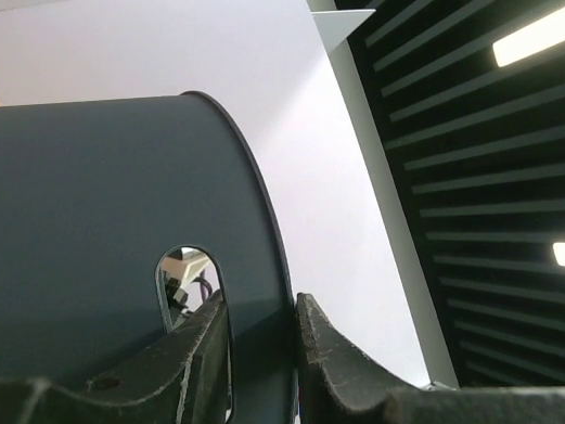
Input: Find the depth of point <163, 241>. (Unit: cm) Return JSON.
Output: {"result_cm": 12.2}
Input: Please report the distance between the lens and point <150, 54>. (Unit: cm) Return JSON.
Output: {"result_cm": 81.4}
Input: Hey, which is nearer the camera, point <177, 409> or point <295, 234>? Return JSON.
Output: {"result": "point <177, 409>"}
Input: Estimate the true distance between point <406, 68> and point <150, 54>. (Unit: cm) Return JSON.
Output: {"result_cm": 223.5}
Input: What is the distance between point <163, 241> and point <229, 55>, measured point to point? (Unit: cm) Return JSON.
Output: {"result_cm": 81.9}
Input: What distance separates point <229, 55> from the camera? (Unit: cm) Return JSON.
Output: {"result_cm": 87.1}
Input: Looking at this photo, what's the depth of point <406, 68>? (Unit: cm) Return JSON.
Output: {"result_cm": 269.8}
